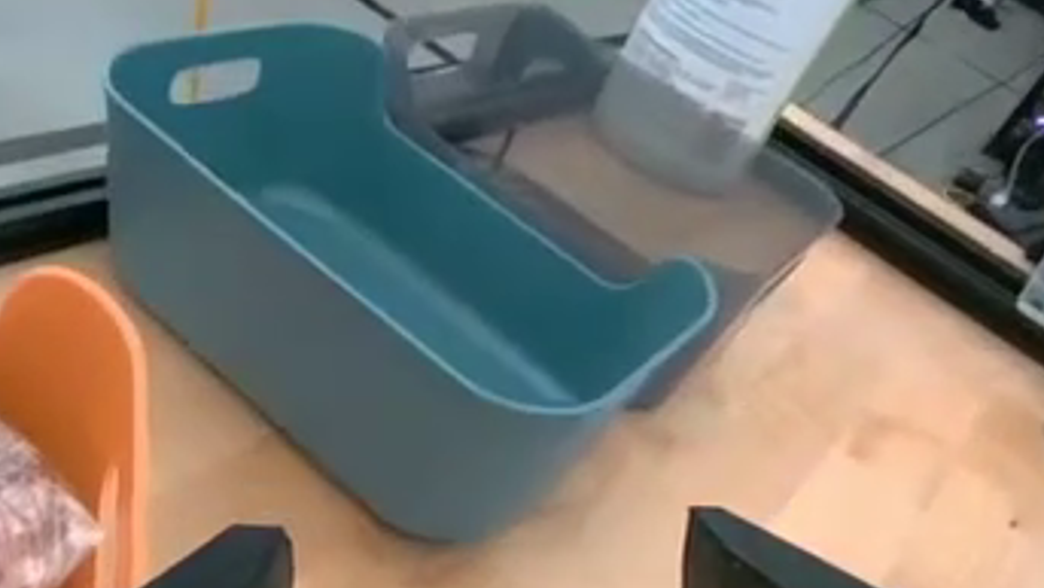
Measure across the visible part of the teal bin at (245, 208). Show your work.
Real size ~ 18.3 cm
Edge pixels: (108, 98), (599, 432)
Size in pixels = sqrt((599 - 108)**2 + (432 - 98)**2) = 594 px
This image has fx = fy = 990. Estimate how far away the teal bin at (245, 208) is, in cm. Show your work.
Distance = focal length * real size / size in pixels = 990 * 18.3 / 594 = 30.5 cm
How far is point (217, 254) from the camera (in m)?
0.308
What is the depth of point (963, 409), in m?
0.511
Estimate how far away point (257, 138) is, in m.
0.409
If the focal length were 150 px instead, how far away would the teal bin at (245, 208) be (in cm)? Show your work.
Distance = focal length * real size / size in pixels = 150 * 18.3 / 594 = 4.6 cm
